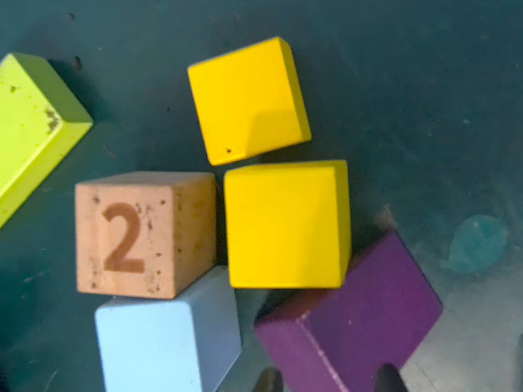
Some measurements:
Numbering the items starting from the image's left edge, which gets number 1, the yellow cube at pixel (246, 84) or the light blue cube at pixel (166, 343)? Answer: The light blue cube.
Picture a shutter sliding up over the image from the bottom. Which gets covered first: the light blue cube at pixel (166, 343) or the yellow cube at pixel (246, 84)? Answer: The light blue cube.
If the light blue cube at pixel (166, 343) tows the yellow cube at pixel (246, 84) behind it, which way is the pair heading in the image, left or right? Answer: Left.
